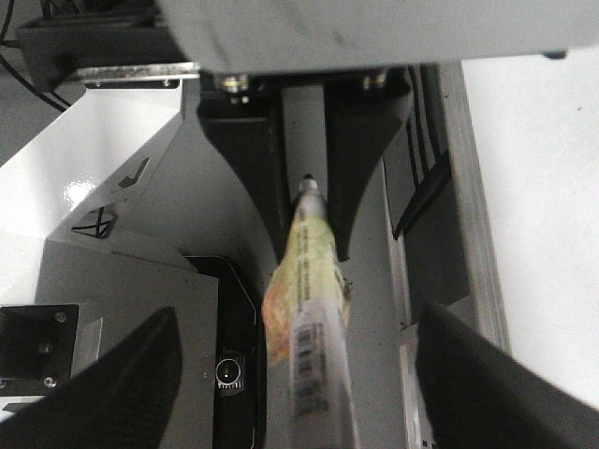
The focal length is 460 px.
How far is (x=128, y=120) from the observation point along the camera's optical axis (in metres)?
0.450

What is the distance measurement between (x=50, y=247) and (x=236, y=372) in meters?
0.539

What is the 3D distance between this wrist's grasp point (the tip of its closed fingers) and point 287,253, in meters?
0.038

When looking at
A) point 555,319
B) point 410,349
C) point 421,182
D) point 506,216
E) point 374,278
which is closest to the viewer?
point 555,319

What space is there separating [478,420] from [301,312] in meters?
0.052

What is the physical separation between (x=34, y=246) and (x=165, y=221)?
0.796 metres

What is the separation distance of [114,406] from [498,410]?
60 mm

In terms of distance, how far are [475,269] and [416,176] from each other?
0.899 ft

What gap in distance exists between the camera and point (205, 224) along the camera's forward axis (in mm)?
1225

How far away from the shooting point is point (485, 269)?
0.989ft

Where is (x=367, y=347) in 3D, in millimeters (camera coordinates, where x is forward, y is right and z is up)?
(1108, 155, -320)

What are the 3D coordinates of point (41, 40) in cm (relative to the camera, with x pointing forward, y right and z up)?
(12.2, -6.9, 4.6)

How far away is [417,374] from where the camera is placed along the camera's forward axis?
112mm

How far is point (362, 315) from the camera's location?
1135 mm

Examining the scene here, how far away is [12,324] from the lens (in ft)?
1.183

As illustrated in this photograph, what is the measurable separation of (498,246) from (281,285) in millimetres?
208

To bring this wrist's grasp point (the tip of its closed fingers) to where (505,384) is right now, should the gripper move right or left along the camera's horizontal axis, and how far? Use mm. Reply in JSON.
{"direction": "right", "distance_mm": 33}

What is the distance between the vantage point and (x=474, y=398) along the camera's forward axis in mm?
81

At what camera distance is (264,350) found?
1081mm

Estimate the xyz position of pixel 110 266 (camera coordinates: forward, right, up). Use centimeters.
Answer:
(58.9, -24.6, -6.6)

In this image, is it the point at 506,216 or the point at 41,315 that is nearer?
the point at 506,216

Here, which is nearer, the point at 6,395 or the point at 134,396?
the point at 134,396

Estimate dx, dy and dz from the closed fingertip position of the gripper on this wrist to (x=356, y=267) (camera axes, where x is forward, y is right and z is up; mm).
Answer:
(1064, 136, -103)

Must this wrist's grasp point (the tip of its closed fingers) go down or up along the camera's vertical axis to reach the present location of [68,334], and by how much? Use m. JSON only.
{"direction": "down", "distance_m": 0.064}

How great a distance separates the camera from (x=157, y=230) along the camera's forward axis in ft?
3.976

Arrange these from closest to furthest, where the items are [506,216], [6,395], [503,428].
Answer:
1. [503,428]
2. [506,216]
3. [6,395]
